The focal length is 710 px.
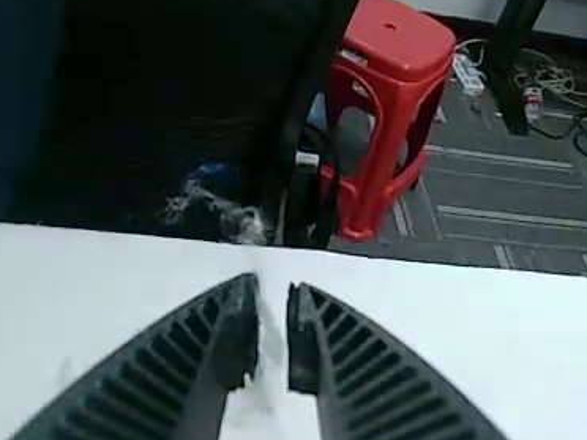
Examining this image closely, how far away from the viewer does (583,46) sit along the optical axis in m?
2.357

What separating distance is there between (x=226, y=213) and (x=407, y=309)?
37.9cm

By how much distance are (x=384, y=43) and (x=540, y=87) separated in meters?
1.040

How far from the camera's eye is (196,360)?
0.371 feet

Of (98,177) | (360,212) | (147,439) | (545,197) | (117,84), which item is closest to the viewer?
(147,439)

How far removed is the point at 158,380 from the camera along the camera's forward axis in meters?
0.103

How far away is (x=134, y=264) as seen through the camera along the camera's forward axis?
1.721ft

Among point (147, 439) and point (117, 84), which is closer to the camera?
point (147, 439)

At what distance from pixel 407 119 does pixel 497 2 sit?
999 mm

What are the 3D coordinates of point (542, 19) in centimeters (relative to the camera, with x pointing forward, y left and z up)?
(226.6, -80.6, 65.0)

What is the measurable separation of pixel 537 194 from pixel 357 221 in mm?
589

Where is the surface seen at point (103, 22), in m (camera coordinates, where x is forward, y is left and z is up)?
(0.554, 0.149, 0.155)

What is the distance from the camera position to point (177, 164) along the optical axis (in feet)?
2.713

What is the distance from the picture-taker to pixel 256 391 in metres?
0.475

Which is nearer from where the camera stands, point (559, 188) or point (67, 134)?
point (67, 134)

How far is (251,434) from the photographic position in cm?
45.4

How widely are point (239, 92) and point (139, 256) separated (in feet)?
0.852

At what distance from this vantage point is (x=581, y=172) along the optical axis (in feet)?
6.550

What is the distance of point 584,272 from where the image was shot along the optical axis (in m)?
1.706

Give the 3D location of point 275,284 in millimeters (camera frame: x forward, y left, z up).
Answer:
(540, 14, -49)

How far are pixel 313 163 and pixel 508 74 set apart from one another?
5.241 feet

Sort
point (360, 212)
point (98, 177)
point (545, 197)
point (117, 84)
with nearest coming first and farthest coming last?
point (117, 84) → point (98, 177) → point (360, 212) → point (545, 197)
